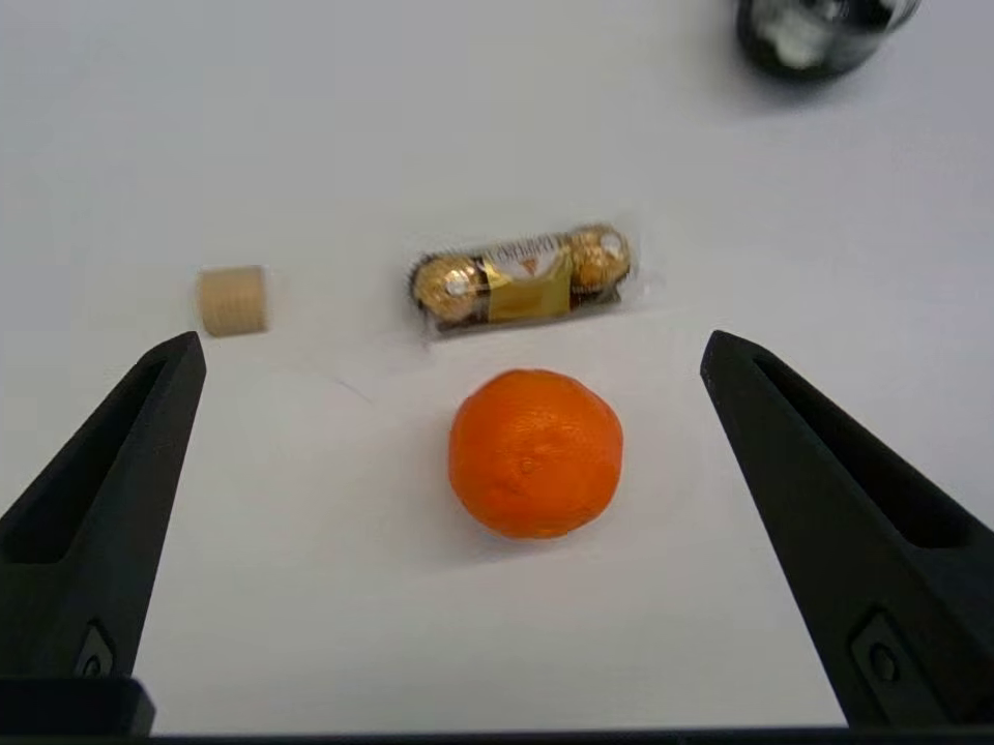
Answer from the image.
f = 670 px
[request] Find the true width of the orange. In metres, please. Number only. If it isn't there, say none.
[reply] 0.07
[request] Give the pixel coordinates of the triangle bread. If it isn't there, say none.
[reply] none
